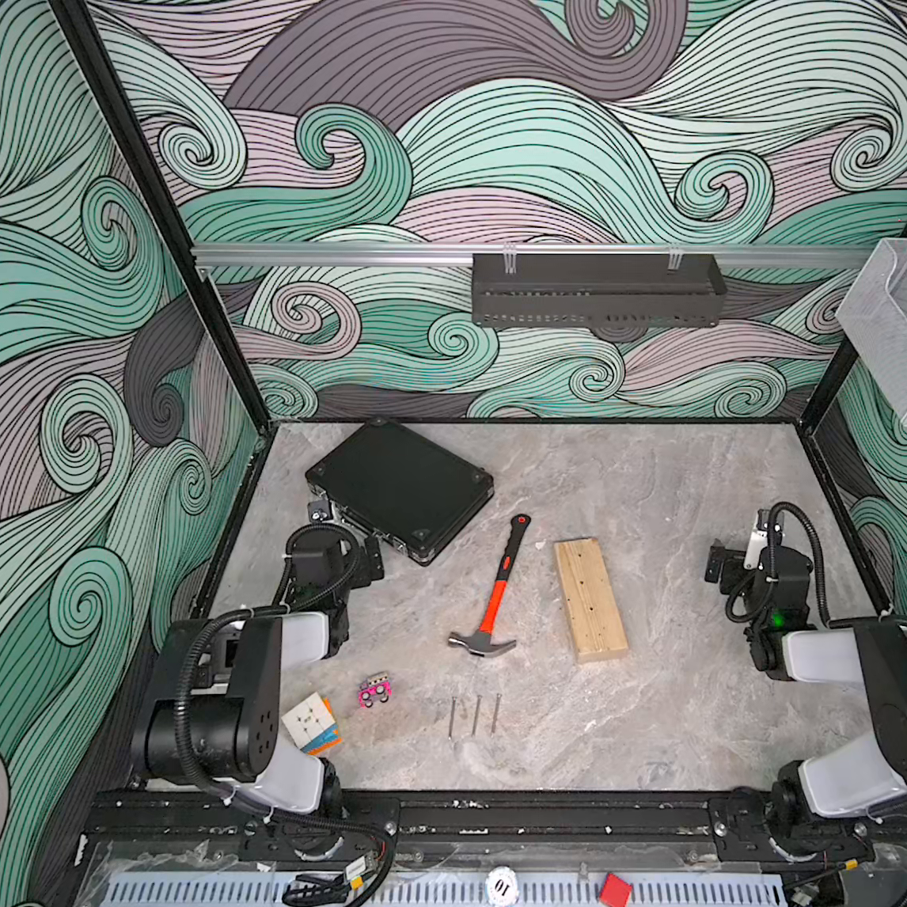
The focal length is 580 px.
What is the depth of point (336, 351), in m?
1.14
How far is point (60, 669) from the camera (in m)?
0.72
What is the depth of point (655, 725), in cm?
83.6
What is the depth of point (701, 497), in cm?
110.9
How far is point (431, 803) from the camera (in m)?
0.78
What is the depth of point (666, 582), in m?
0.99
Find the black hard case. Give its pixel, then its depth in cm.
(386, 476), 105.9 cm
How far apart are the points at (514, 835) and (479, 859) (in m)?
0.05
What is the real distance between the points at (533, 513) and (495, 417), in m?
0.28
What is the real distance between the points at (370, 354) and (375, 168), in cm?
36.3
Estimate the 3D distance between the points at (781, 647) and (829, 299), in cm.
69.0
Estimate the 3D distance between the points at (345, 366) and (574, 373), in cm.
46.7
